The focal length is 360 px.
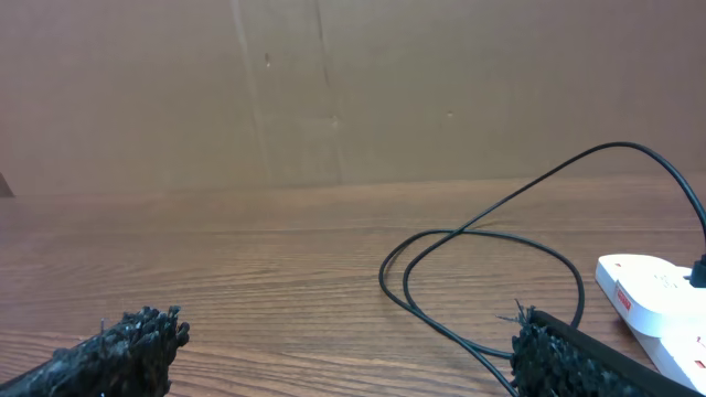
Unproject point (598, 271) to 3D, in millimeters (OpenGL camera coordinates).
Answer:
(240, -73, -344)

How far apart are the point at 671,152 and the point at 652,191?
0.092 meters

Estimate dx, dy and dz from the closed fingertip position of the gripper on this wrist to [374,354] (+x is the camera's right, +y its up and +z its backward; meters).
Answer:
(0.021, -0.102, -0.214)

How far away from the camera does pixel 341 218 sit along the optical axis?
21.10 inches

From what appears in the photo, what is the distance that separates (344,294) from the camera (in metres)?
0.384

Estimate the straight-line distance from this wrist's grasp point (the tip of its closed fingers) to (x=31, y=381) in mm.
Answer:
64

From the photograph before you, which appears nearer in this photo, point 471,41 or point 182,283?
point 182,283

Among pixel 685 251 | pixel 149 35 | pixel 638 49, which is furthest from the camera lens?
pixel 149 35

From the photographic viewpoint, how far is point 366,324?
13.46 inches

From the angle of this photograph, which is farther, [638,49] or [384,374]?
[638,49]

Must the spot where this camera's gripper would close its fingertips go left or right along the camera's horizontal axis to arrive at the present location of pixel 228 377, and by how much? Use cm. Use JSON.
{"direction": "left", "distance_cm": 10.4}

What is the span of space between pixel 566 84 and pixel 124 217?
2.519 ft

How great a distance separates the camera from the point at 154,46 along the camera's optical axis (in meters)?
0.616

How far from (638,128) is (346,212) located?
0.445 metres

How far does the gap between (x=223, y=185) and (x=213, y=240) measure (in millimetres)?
207

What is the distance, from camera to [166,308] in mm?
403

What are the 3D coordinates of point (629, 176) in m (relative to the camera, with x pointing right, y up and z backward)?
(0.416, 0.030, -0.529)

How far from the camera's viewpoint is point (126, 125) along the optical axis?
0.696 metres

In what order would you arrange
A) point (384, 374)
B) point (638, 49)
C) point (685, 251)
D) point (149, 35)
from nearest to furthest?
point (384, 374)
point (685, 251)
point (638, 49)
point (149, 35)

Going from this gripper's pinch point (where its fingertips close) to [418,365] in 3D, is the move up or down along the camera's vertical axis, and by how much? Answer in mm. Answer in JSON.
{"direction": "down", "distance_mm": 104}

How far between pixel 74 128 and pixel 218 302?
58.8 centimetres

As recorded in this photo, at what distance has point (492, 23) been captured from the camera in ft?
1.644

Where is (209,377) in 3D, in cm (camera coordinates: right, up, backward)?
(-12.3, -15.8, -31.0)

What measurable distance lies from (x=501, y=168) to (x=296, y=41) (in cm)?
38.8

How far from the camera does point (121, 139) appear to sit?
0.712m

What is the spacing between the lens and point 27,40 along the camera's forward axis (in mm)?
662

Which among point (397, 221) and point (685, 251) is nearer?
point (685, 251)
